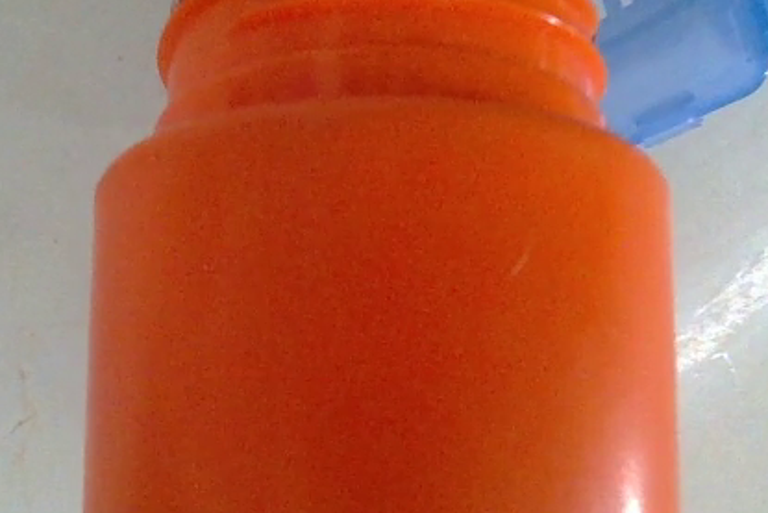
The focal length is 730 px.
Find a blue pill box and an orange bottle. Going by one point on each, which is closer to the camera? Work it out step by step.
Blue pill box: pixel (698, 19), depth ≈ 9.0 cm
Orange bottle: pixel (384, 425), depth ≈ 5.6 cm
Compare the depths: 5.6 < 9.0
Closer to the camera: orange bottle
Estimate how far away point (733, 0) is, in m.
0.09
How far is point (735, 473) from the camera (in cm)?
14.6
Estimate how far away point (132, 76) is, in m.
0.13
